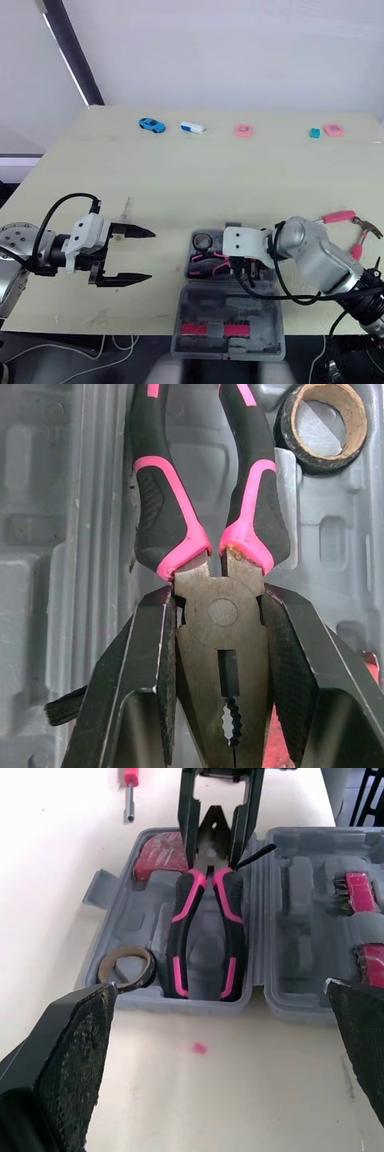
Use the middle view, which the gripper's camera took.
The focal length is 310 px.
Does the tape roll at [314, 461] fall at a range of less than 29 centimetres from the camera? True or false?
true
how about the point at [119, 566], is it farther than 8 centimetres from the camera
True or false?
true
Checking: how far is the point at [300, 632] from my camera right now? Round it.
It's roughly 7 centimetres from the lens.
